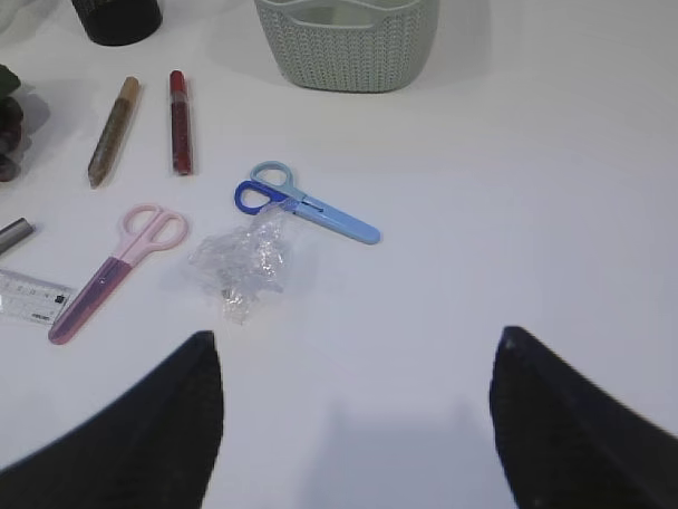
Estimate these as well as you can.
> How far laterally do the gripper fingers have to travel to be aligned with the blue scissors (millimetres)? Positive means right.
-31
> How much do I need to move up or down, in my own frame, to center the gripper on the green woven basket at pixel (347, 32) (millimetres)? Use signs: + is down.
-34
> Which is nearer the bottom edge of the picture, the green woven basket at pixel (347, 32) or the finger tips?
the finger tips
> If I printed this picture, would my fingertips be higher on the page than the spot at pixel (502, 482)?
yes
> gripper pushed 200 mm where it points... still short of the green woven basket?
yes
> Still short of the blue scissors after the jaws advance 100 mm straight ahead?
yes
